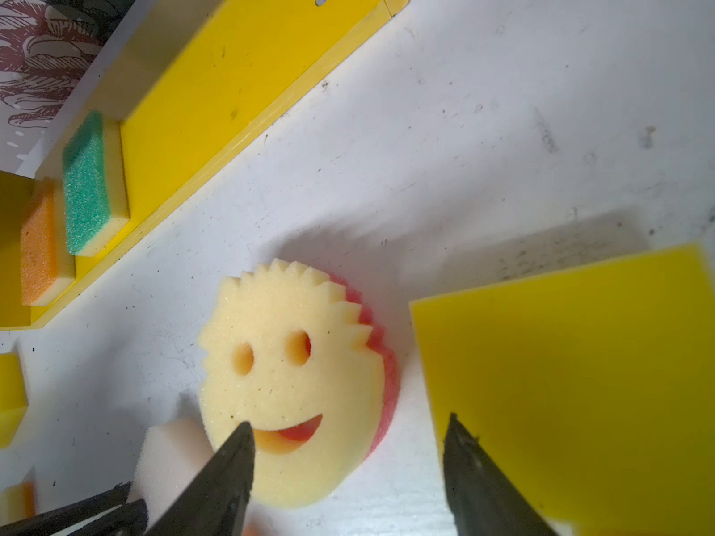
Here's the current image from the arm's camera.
[request] Where along the depth axis is the yellow sponge at <573, 394>, counting from the camera? Roughly is fine.
[reply] It's roughly 0.09 m from the lens.
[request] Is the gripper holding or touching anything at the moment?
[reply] It doesn't appear to be holding anything.
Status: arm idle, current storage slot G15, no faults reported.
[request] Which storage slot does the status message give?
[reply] Slot G15
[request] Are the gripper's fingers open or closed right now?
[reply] They are open
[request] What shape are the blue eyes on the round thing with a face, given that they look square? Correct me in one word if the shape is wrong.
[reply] Round
[request] Find the depth of the spot at <316, 457>. Roughly is fine.
[reply] 0.12 m, roughly.
